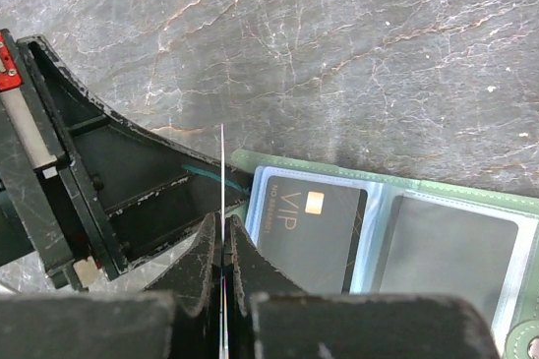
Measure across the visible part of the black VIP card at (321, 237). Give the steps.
Real size ≈ 5.8 cm
Edge pixels: (260, 226), (357, 244)
Apparent size = √((357 − 260)² + (244 − 226)²) = 99 px
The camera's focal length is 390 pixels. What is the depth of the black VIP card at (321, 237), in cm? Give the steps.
Distance = focal length × real size ÷ apparent size = 390 × 5.8 ÷ 99 = 22.8 cm
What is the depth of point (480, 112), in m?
0.185
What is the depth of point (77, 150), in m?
0.149
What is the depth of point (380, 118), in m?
0.210
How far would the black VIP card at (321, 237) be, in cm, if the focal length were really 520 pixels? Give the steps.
Distance = focal length × real size ÷ apparent size = 520 × 5.8 ÷ 99 = 30.5 cm
